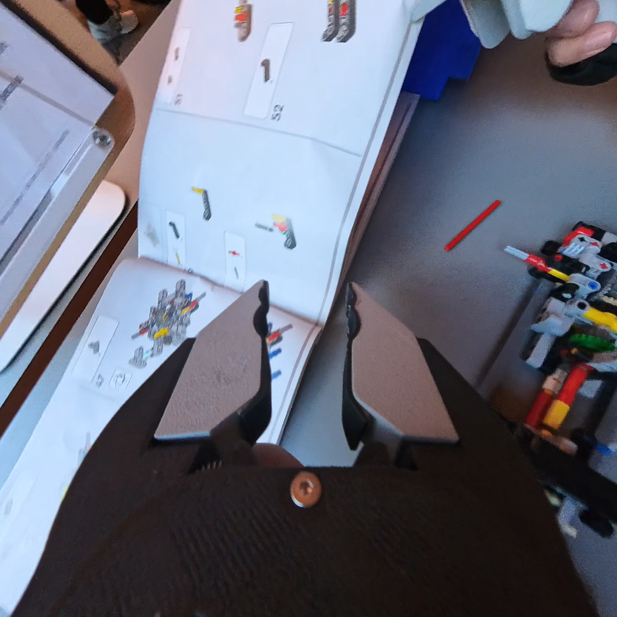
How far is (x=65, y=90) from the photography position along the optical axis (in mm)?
193

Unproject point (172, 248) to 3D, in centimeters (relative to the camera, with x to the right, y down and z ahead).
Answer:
(-12.3, -5.4, 23.4)

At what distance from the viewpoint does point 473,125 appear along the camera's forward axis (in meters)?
0.247

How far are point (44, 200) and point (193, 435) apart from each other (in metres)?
0.234

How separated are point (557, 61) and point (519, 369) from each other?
8.40 inches

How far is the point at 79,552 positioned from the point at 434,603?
59 mm

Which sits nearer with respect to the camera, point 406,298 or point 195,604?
point 195,604

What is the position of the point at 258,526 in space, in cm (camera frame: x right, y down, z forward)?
(-0.9, 3.8, 4.5)

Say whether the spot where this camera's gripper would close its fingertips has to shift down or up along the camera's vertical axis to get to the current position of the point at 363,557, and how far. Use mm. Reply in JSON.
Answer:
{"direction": "down", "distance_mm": 55}

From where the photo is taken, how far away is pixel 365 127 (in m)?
0.156

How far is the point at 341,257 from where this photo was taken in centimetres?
18.4

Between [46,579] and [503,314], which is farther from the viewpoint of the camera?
[503,314]

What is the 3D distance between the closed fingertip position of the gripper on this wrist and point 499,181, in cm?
20.7

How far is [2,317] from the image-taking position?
174mm

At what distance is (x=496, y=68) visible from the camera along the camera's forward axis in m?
0.263

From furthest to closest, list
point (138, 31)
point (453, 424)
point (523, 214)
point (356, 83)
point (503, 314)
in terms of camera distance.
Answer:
point (138, 31)
point (523, 214)
point (503, 314)
point (356, 83)
point (453, 424)

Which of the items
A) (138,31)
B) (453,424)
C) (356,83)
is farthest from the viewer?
(138,31)

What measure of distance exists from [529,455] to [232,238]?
22.7 centimetres

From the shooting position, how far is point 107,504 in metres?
0.051

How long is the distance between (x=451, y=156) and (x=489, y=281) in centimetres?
12.7

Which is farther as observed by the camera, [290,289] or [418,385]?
[290,289]

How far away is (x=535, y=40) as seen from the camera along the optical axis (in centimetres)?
26.5

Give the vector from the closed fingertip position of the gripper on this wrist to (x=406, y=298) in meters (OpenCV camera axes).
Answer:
(0.079, 0.007, 0.057)

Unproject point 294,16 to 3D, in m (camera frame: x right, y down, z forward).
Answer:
(-0.009, -0.181, 0.161)

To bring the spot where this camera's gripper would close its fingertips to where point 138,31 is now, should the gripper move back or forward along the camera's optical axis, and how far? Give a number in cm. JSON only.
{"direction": "forward", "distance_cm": 134.4}

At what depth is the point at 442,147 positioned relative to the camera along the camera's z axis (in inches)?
9.63

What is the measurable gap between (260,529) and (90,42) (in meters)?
0.340
